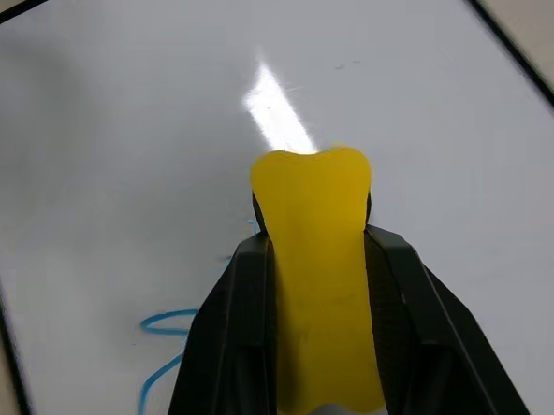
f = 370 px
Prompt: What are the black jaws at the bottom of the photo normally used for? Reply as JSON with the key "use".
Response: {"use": "gripping and holding objects"}

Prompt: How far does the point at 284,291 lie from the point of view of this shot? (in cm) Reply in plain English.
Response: From where the picture was taken, the point at 284,291 is about 8.7 centimetres away.

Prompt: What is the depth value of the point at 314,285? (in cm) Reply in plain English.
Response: The point at 314,285 is at a depth of 8.8 centimetres.

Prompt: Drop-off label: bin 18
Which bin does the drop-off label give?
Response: Bin 18

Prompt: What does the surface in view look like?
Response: Smooth, glossy and whitish-grey

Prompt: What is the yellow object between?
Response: Two black gripper fingers

